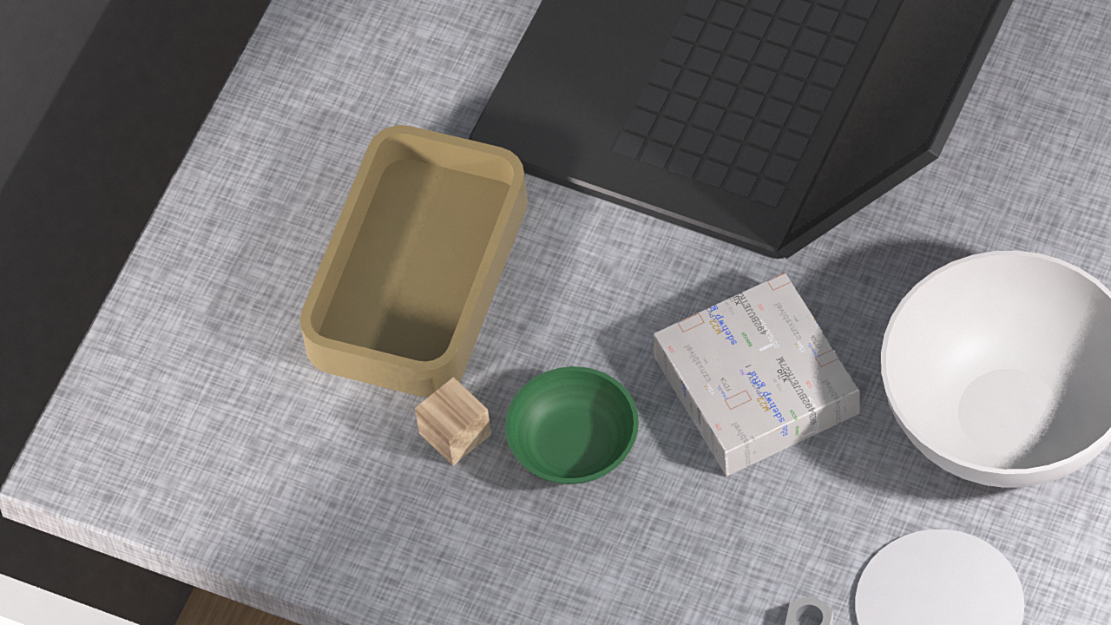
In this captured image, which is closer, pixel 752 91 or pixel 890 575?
pixel 890 575

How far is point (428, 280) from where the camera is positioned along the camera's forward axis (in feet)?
9.256

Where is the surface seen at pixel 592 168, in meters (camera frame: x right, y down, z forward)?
(0.023, -0.089, 2.845)

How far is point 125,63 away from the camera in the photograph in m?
3.081

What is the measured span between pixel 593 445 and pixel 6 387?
1.644ft

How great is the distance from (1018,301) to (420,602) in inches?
15.89

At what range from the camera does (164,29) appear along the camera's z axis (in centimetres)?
312.9

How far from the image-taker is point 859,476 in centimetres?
273.4

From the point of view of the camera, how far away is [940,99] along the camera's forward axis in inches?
105.22

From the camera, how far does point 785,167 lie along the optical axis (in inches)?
111.63

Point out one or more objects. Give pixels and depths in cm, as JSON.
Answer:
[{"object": "tray", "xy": [414, 260], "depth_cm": 282.9}, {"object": "bowl", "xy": [1002, 367], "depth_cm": 276.2}]

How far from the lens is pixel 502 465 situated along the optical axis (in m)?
2.754

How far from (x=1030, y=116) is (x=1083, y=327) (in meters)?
0.176

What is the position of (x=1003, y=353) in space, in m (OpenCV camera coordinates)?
(0.271, 0.025, 2.764)

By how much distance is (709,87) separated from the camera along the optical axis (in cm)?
287.1

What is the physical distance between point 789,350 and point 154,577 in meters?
0.870
